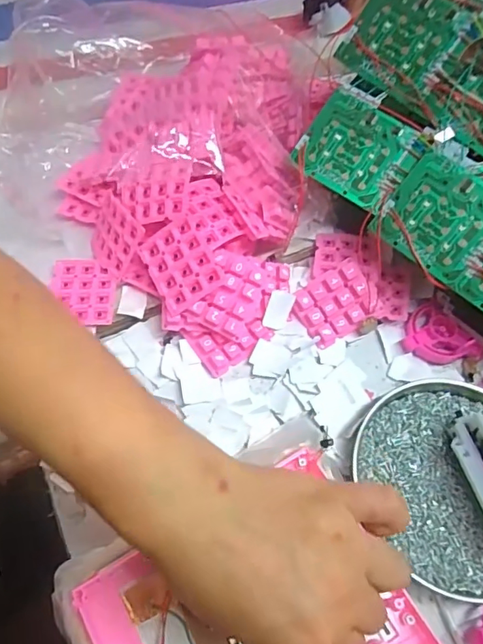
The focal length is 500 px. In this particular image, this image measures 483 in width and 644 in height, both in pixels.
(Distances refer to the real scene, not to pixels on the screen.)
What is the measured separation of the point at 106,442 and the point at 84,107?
0.372 m

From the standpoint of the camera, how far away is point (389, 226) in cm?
37.5

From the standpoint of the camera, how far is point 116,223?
388mm

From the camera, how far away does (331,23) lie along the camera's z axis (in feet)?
1.636

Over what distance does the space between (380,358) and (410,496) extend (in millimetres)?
106

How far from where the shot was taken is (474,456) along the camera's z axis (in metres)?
0.333

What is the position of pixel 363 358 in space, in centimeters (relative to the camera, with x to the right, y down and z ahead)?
(9.5, 2.8, 39.7)

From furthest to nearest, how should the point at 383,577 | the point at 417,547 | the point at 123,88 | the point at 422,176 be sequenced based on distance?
the point at 123,88 > the point at 422,176 > the point at 417,547 > the point at 383,577

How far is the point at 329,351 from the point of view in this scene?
0.397 meters

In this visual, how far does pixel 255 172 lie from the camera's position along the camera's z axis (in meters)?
0.397

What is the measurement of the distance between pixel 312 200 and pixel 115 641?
33.7cm

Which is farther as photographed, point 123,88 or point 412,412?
point 123,88

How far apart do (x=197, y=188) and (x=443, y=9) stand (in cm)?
21.0

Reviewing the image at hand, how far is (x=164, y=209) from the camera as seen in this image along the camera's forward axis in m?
0.375

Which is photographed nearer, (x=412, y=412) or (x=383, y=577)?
(x=383, y=577)

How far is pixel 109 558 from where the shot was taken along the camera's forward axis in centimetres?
28.5

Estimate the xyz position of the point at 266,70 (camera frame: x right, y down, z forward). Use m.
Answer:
(0.022, -0.220, 0.449)

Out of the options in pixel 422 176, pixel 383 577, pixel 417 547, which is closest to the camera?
pixel 383 577

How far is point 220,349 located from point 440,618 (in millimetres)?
228

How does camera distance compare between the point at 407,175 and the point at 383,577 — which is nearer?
the point at 383,577

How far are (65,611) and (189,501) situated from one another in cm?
13.2

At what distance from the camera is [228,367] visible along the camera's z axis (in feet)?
1.265

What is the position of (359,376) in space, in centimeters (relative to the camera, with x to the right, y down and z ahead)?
(8.8, 4.1, 38.2)
